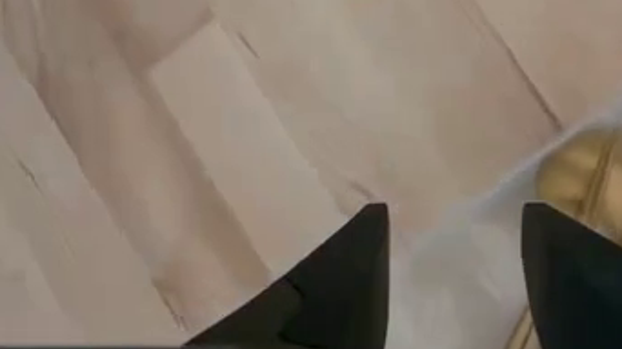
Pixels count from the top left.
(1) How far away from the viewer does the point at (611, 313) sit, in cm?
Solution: 6.8 cm
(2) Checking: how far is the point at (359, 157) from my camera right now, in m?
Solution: 0.241 m
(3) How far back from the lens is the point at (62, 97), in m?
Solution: 0.287 m
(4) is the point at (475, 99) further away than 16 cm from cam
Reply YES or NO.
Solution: YES
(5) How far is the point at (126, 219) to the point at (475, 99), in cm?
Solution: 16.4 cm
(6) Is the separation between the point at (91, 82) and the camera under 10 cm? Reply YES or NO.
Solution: NO
